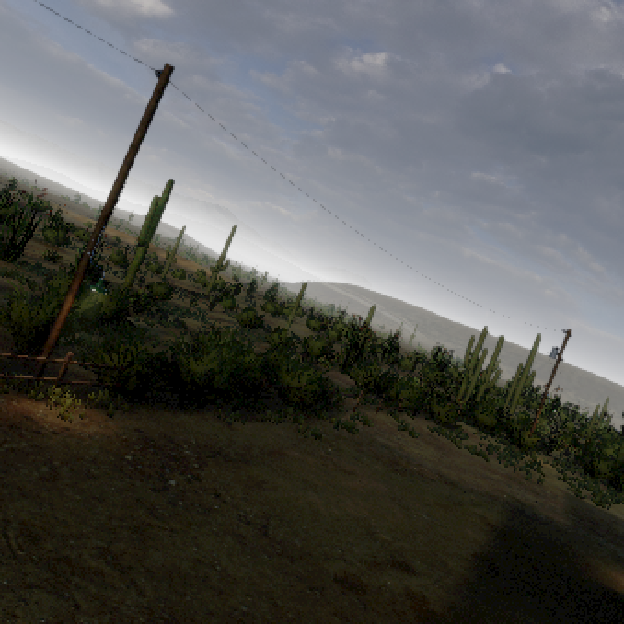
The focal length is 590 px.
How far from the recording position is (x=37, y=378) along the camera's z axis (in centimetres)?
1233

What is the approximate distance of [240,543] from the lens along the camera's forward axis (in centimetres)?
953

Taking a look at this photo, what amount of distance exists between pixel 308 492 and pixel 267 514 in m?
2.13

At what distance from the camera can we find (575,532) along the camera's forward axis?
20393mm

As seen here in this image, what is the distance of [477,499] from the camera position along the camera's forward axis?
18762 millimetres

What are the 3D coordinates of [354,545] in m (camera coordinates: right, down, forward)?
(0.76, 4.15, 11.31)

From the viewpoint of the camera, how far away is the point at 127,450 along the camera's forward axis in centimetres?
1147

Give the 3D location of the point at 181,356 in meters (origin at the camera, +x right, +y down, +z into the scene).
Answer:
(-3.45, 1.08, 15.71)

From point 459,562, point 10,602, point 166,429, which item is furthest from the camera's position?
point 166,429

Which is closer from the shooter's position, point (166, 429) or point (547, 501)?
point (166, 429)

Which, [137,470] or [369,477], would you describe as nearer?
[137,470]

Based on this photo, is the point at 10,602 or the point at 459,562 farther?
the point at 459,562

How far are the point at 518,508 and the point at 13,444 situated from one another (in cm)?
1588

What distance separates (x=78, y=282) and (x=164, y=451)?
13.1 ft

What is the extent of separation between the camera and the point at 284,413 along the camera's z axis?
66.3 feet

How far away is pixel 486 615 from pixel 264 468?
17.2 ft

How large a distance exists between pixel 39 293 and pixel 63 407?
17192mm

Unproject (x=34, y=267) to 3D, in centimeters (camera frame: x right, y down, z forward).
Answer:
(-1720, -287, 3609)

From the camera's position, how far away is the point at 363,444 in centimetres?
2075

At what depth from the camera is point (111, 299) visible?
26075 millimetres

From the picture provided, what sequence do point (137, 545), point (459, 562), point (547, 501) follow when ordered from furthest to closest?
point (547, 501) > point (459, 562) > point (137, 545)

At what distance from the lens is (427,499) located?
1635cm

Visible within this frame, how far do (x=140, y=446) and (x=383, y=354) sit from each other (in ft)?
219
